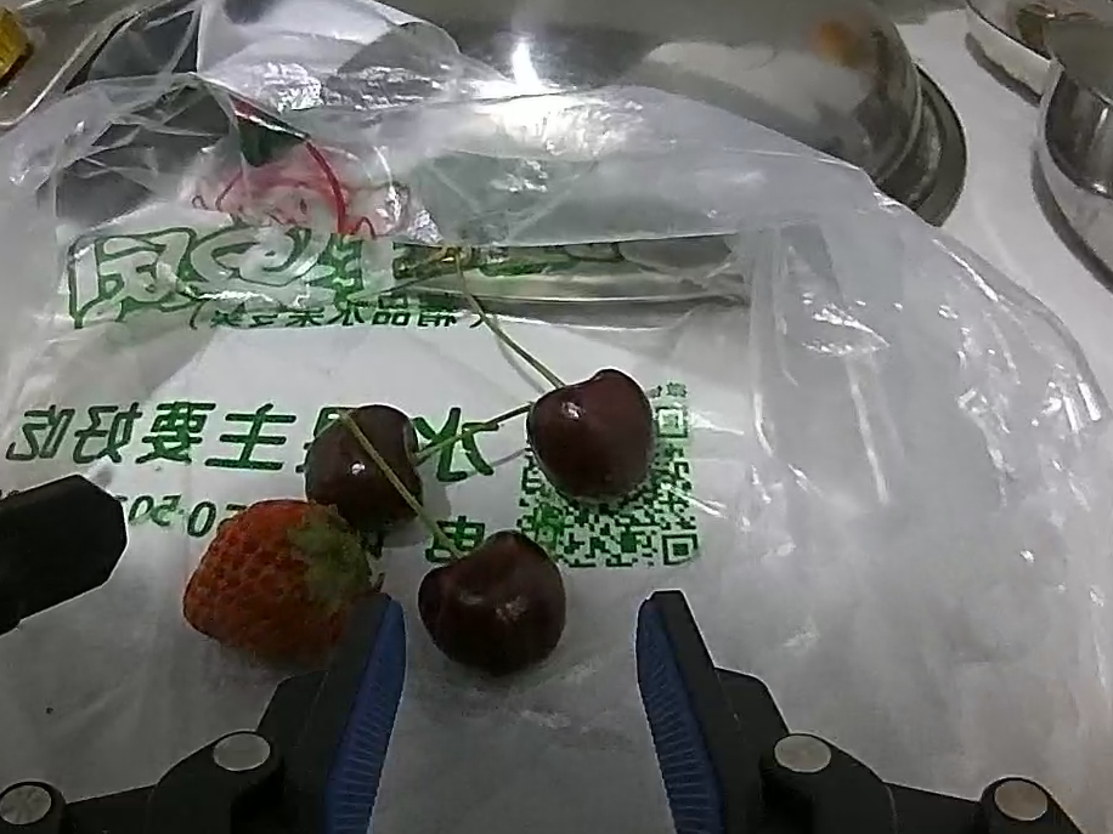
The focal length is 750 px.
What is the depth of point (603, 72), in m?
0.218
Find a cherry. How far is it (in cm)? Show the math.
Position in the image: (491, 602)
Edge pixels: (436, 645), (561, 573)
Apparent span = sqrt((561 - 436)^2 + (645 - 573)^2) = 144 px
Real span ≈ 2.7 cm
Distance = focal length * real span / apparent span = 750 * 2.7 / 144 = 14.1 cm
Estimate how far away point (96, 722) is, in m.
0.136
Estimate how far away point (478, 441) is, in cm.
18.0
